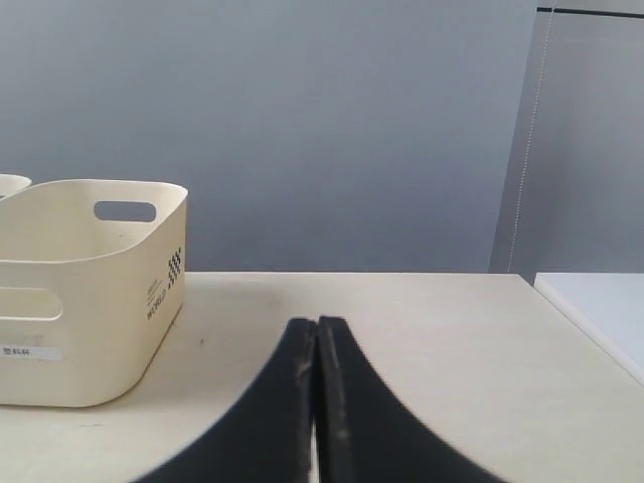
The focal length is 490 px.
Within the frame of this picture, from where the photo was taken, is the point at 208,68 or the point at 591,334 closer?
the point at 591,334

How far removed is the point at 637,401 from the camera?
1.552ft

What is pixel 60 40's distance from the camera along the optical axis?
837 millimetres

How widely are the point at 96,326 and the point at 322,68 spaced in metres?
0.626

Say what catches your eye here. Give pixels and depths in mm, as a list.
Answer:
- small white label (29,352): 410 mm
- grey wall (303,121): 915 mm
- cream bin (92,303): 398 mm
- oval handle cut-out (126,211): 886 mm
- pale table (433,333): 574 mm

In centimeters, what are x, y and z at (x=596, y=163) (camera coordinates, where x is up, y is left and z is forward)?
(11.3, -54.6, 99.3)

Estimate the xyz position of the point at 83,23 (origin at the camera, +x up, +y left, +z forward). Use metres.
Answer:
(0.327, 0.394, 0.831)

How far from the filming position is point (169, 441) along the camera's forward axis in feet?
1.333

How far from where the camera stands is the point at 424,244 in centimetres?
102.0

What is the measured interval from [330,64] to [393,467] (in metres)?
0.879

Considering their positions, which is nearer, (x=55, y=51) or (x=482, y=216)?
(x=55, y=51)

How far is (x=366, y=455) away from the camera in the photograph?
0.065 meters

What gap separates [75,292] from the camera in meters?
0.389

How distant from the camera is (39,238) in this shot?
1.850ft

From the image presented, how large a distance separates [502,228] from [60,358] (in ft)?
2.817

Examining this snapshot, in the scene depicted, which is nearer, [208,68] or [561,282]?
[561,282]

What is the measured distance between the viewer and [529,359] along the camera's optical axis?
53.3 cm

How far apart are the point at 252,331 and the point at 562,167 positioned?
2.430 feet
